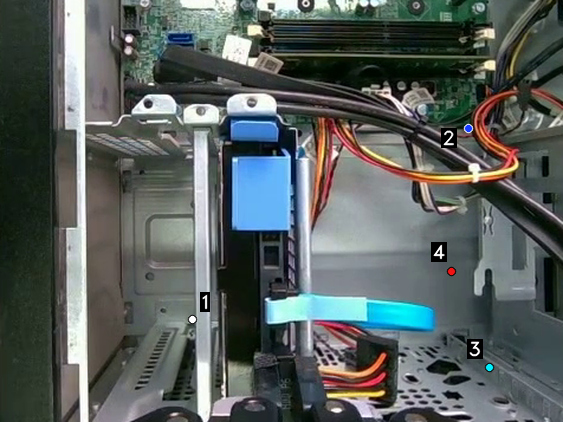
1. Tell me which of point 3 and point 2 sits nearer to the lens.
point 3
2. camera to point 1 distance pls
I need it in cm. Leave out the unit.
31.4
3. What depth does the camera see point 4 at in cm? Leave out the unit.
33.6
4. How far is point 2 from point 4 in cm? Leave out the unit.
10.0
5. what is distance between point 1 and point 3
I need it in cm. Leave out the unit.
18.2
